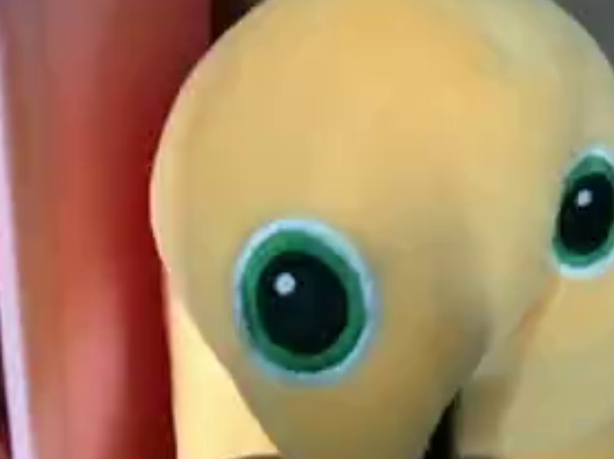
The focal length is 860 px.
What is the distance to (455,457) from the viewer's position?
0.124 meters

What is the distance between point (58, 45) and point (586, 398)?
0.105 meters

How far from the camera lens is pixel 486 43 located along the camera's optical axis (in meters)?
0.126

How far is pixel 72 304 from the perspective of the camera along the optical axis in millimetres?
155

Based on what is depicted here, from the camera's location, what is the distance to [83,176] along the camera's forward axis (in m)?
0.151

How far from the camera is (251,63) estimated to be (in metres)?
0.128

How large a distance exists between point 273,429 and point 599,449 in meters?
0.063

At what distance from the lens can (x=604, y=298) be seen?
0.475 feet

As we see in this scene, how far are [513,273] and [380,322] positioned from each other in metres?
0.023

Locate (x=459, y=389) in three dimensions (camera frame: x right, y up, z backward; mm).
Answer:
(24, -25, -136)

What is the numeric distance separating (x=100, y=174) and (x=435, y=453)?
7.7 centimetres

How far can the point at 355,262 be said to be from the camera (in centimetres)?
11.7

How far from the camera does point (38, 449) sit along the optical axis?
155mm

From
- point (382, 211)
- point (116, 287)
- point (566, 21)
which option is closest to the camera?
point (382, 211)

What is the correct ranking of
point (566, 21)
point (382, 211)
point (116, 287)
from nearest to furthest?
point (382, 211)
point (566, 21)
point (116, 287)

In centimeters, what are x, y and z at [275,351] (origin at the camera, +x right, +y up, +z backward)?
(-0.4, -1.6, -12.1)

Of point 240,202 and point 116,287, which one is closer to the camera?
point 240,202

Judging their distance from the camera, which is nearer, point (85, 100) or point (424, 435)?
point (424, 435)

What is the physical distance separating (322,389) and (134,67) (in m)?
0.077

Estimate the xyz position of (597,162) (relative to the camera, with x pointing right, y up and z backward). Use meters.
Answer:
(0.048, 0.011, -0.138)

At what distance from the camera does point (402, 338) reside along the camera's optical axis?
0.389 feet

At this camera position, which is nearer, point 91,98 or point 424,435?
point 424,435
